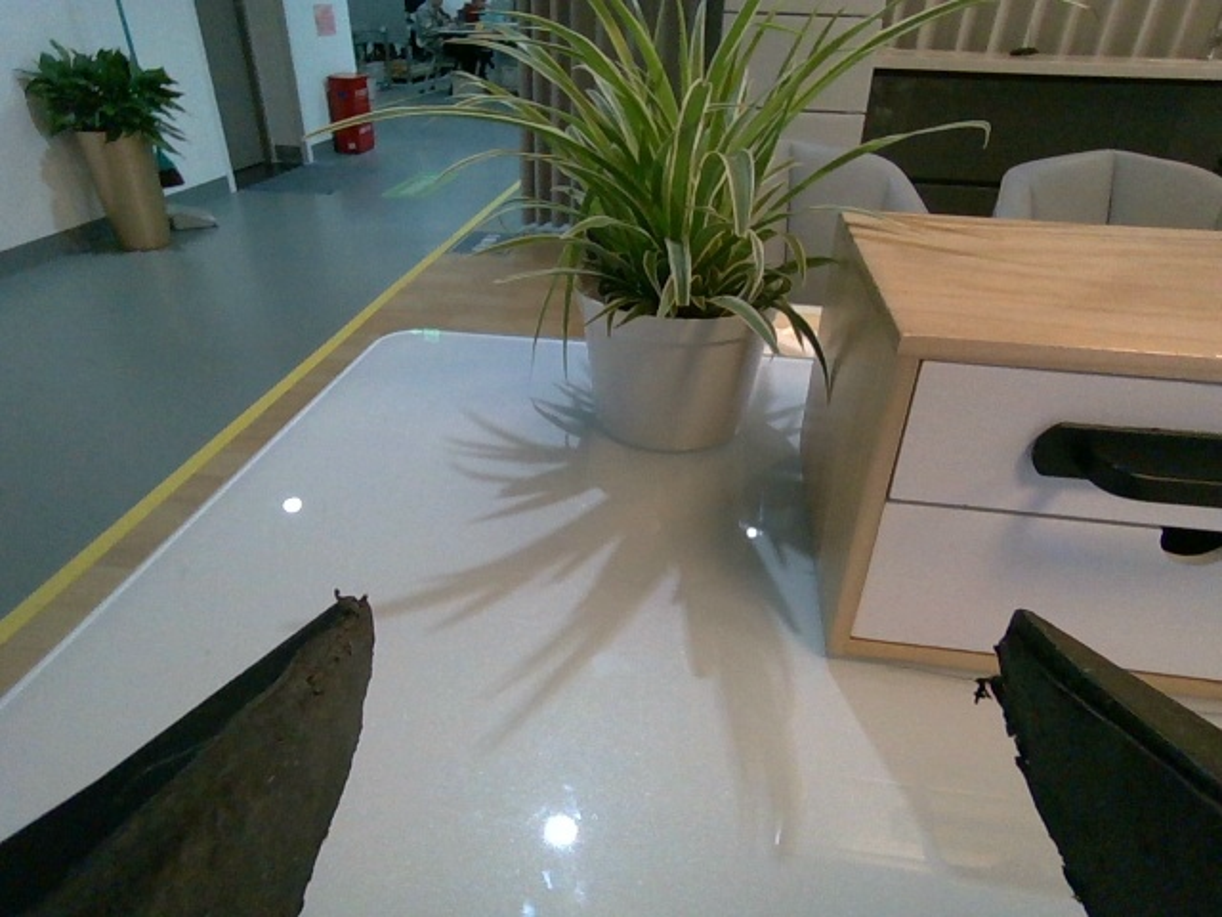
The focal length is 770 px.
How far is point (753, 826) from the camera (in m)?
0.374
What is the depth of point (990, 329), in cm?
36.3
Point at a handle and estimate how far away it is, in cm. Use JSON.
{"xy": [1152, 467], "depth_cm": 34.3}
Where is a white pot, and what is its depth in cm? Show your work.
Pixel: (673, 377)
Endpoints: (590, 369), (749, 391)
Size in pixels = sqrt((749 - 590)**2 + (391 - 369)**2) = 161 px
Actual size ~ 13.9 cm
Distance from the camera = focal length * actual size / size in pixels = 770 * 13.9 / 161 = 66.5 cm
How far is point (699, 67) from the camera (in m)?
0.580
